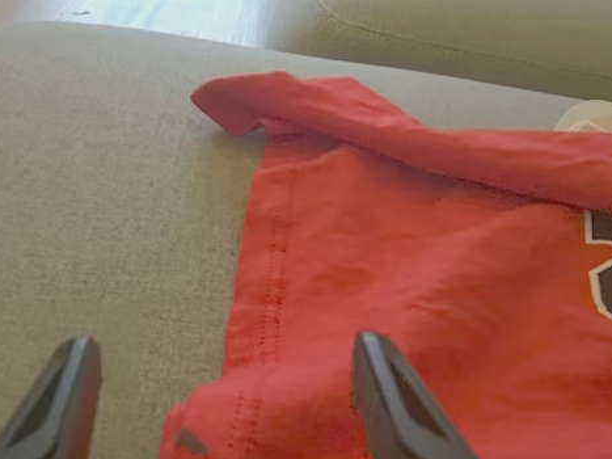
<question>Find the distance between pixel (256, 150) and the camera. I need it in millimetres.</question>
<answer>Pixel (256, 150) sits about 304 mm away.</answer>
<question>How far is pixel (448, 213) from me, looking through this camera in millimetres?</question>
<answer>Close to 272 mm.</answer>
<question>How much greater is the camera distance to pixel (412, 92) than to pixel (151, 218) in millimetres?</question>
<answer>About 147 mm further away.</answer>
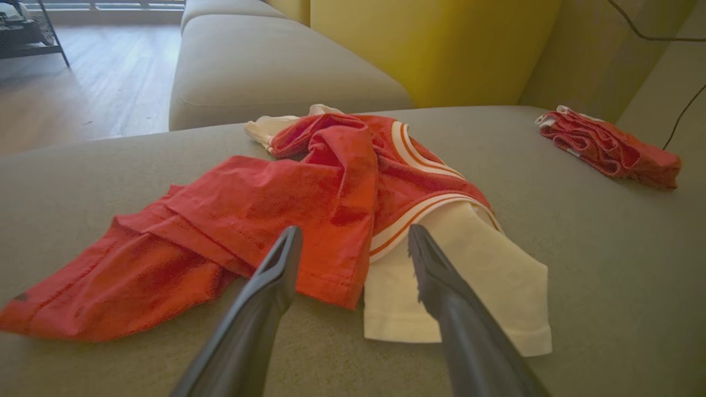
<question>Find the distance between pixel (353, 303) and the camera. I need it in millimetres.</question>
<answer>Pixel (353, 303) sits about 158 mm away.</answer>
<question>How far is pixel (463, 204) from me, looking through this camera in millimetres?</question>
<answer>Close to 182 mm.</answer>
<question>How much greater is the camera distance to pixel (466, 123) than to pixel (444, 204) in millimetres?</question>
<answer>About 256 mm further away.</answer>
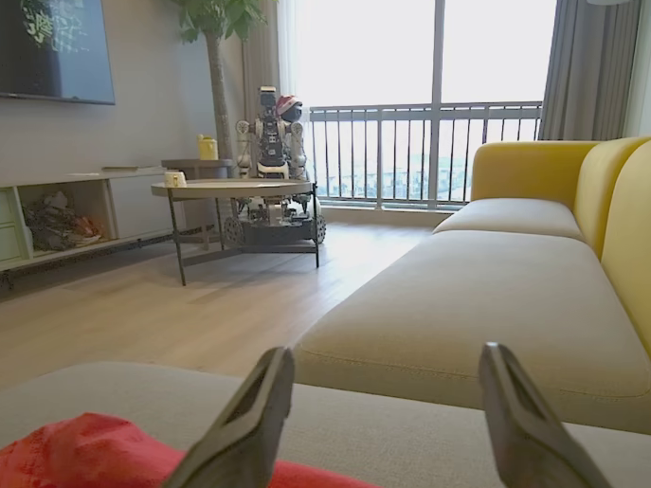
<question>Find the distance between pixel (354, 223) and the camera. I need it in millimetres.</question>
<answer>Pixel (354, 223) sits about 4089 mm away.</answer>
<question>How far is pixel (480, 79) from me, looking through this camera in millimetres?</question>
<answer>Close to 3653 mm.</answer>
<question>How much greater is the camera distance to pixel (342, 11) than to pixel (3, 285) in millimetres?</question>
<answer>About 1473 mm further away.</answer>
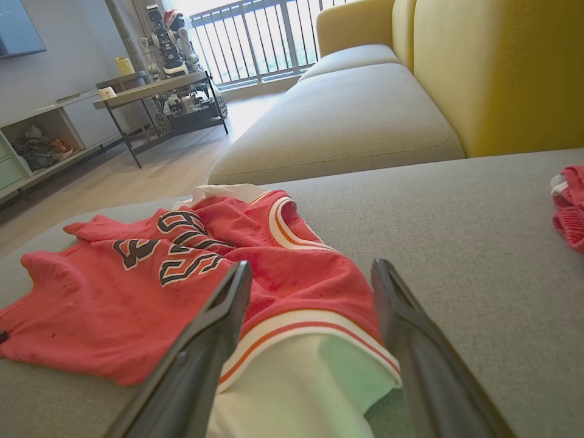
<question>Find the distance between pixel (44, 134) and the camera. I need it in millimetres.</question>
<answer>Pixel (44, 134) sits about 2379 mm away.</answer>
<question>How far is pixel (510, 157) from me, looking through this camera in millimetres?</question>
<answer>Close to 371 mm.</answer>
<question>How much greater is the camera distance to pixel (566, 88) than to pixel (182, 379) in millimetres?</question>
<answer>About 352 mm further away.</answer>
